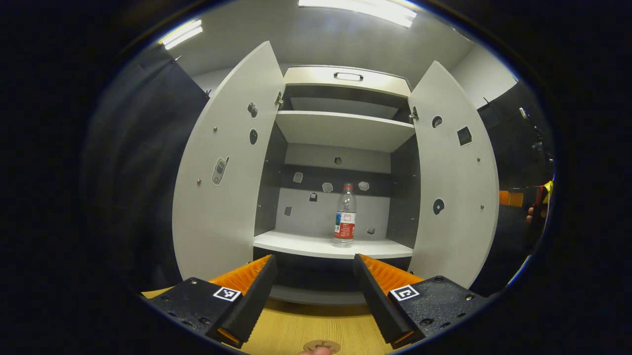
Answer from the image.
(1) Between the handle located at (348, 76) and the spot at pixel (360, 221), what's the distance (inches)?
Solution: I'd say 28.2 inches.
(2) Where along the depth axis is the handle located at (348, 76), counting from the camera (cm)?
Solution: I'd estimate 49.8 centimetres.
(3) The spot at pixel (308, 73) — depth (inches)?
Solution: 20.4 inches or so.
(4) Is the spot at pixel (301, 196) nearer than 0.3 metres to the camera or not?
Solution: no
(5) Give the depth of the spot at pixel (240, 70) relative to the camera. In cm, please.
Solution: The depth is 23.3 centimetres.
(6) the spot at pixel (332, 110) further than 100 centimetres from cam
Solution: no
